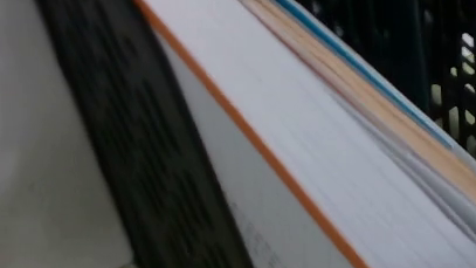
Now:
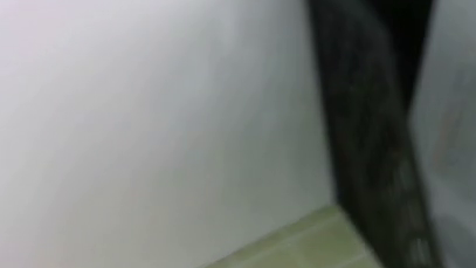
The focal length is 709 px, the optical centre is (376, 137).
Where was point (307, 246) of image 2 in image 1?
out of view
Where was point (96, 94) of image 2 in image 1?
out of view
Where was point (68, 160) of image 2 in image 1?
out of view
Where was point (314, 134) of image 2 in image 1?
[91, 169]
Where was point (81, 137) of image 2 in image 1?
out of view
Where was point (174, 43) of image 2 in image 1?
out of view
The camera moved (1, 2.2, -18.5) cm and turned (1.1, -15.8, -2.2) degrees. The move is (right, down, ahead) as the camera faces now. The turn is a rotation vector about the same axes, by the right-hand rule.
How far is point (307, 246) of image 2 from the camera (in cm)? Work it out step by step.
In image 1: out of view, so can't triangulate
Depth ≈ 61.1 cm
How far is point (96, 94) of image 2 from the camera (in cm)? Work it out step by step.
In image 1: out of view, so can't triangulate
Depth ≈ 42.4 cm
